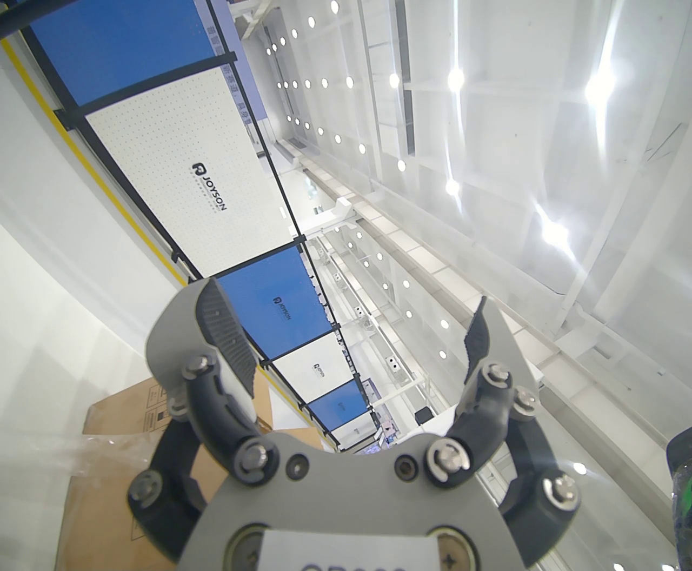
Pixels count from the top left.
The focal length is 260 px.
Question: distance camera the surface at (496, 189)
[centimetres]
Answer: 483.1 centimetres

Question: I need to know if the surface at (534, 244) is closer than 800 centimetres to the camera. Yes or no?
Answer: Yes

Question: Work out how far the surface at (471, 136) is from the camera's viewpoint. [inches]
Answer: 187.7 inches

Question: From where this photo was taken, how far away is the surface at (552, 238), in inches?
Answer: 173.3 inches

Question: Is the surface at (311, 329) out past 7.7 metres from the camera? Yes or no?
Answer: No

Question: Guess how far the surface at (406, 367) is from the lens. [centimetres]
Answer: 687.9 centimetres

